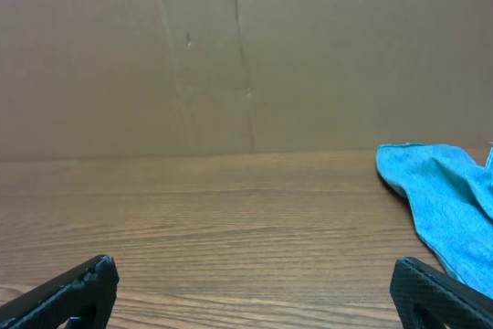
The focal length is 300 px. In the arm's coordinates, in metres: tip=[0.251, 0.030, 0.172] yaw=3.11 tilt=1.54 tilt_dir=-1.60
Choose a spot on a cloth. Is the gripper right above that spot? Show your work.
Cloth: pixel (478, 205)
Going straight down, the gripper lands: below the image
Gap right in the image ≈ 0.259 m
Gap up in the image ≈ 0.231 m
Image right, in the arm's axes = (cos(yaw), sin(yaw)) = (cos(3.11), sin(3.11)) = (-1.000, 0.032)
Image up, in the arm's axes = (-sin(yaw), cos(yaw)) = (-0.032, -1.000)
Move = gap right × image right + gap up × image up = 0.259 × (-1.000, 0.032) + 0.231 × (-0.032, -1.000) = (-0.266, -0.223) m
Target = tip + move = (0.251, 0.030) + (-0.266, -0.223) = (-0.015, -0.193) m
Length of the move = √((-0.266)² + (-0.223)²) = 0.347 m
Lined up (within 0.02 m)? 0.347 ≥ 0.02, so no
